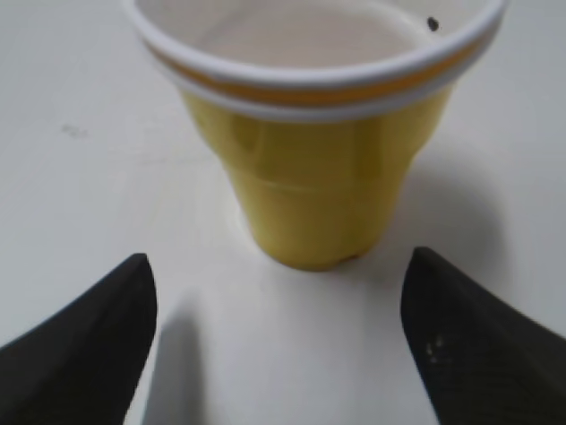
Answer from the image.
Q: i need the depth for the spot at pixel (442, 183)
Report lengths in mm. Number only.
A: 143
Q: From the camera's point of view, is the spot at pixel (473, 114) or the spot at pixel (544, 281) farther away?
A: spot at pixel (473, 114)
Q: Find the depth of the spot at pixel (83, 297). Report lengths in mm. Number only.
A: 94
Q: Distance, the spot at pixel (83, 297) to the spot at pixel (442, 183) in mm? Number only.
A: 109
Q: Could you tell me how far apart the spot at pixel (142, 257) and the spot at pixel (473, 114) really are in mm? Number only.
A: 122
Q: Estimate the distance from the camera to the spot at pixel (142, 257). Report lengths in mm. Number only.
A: 116
